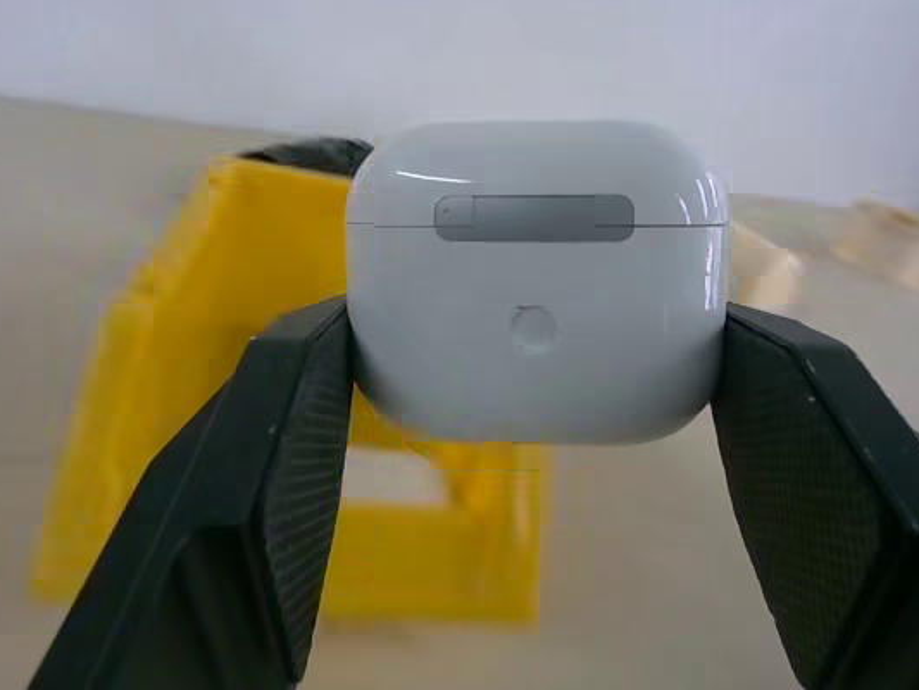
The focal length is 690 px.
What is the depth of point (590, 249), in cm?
8.8
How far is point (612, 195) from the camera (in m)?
0.087
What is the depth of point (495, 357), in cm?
9.0
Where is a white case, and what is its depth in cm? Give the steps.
Location: (528, 309)
Edge pixels: (349, 282), (725, 282)
Apparent span = 725 - 349 = 376 px
Actual span ≈ 4.9 cm
Depth = focal length · actual span / apparent span = 690 · 4.9 / 376 = 9.0 cm
